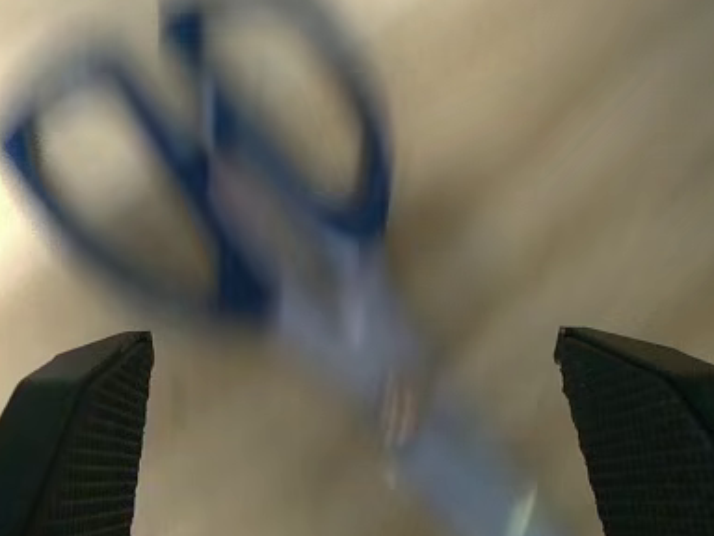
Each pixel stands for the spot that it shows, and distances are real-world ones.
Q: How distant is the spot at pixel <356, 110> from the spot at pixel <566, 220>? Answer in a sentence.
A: Between the spot at pixel <566, 220> and the spot at pixel <356, 110>, the distance is 5.7 cm.
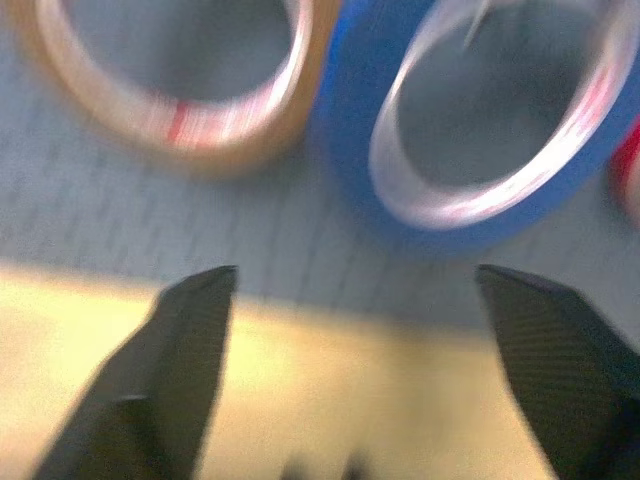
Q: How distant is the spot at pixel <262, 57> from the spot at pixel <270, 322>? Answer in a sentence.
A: Between the spot at pixel <270, 322> and the spot at pixel <262, 57>, the distance is 18.1 cm.
